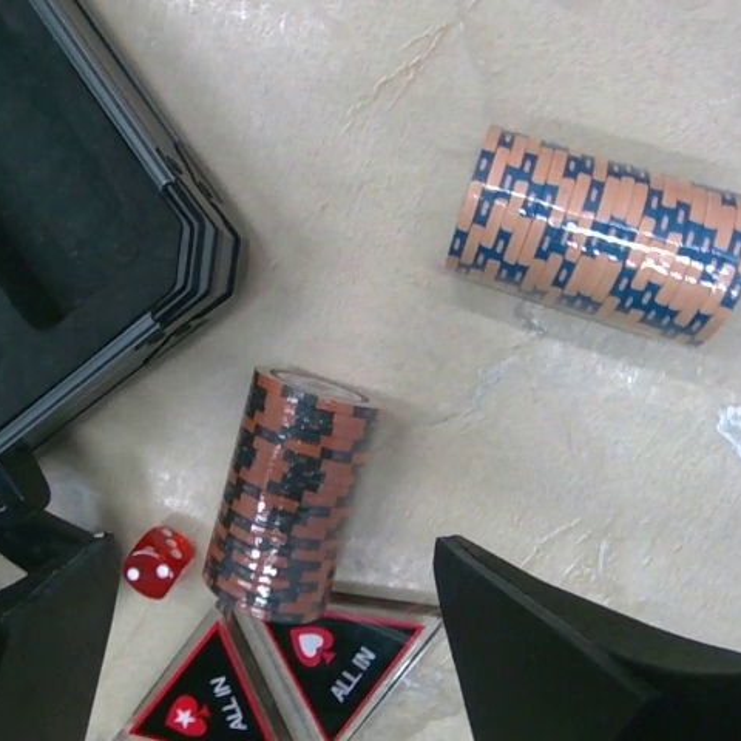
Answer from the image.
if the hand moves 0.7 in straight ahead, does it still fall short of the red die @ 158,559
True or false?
True.

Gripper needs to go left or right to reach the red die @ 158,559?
Left.

